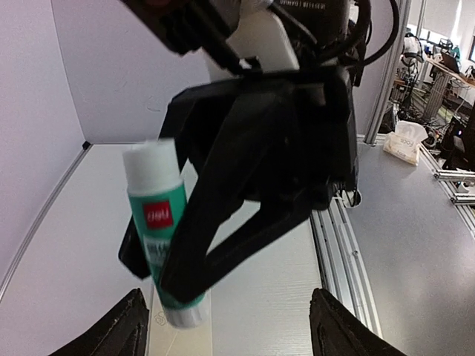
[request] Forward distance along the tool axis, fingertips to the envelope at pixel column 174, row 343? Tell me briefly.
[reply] The envelope at pixel column 174, row 343: 14.1cm.
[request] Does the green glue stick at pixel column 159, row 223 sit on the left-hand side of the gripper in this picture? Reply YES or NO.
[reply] YES
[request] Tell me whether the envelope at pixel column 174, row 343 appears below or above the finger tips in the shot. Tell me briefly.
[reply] In the shot, the envelope at pixel column 174, row 343 is below the finger tips.
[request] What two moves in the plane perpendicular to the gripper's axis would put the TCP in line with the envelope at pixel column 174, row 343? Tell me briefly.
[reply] Move 9.6cm left and 33.2cm down.
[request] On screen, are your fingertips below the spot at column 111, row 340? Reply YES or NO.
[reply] NO.
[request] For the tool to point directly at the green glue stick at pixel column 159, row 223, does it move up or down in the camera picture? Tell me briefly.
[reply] Up, as the camera sees it.
